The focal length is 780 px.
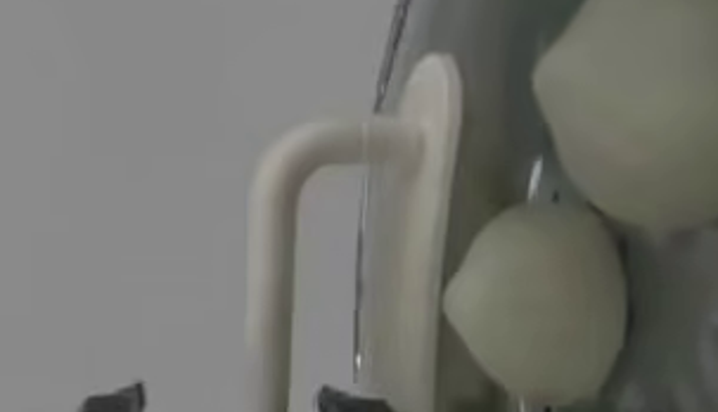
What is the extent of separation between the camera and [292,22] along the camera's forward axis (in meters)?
0.51

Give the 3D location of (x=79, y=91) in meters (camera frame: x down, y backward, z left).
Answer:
(-0.076, -0.493, 0.184)

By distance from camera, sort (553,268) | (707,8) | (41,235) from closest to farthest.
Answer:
(707,8) < (553,268) < (41,235)

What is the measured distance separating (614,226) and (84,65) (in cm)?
34.1

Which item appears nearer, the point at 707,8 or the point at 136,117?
the point at 707,8

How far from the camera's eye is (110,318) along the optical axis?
1.693ft

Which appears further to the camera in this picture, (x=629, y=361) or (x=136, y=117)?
(x=136, y=117)

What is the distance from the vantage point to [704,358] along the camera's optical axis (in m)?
0.27

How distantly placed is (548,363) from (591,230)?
0.171ft

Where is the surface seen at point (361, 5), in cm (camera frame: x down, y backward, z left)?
(-12.9, -51.6, 0.1)

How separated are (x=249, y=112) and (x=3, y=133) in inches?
6.53

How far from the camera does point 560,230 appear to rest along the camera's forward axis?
1.021 feet

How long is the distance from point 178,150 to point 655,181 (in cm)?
34.1

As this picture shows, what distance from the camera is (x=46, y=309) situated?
1.664ft

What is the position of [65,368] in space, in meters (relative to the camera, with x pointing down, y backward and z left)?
(0.113, -0.514, 0.204)

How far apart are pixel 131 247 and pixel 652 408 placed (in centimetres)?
34.1

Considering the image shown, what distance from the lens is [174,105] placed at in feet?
1.66

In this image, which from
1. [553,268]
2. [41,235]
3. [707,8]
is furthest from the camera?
[41,235]

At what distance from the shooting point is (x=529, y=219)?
0.32 meters

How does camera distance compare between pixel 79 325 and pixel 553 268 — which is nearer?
pixel 553 268

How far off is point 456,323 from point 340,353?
0.24m

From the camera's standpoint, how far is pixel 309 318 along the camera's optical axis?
1.790 ft

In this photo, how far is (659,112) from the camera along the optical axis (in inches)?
9.00
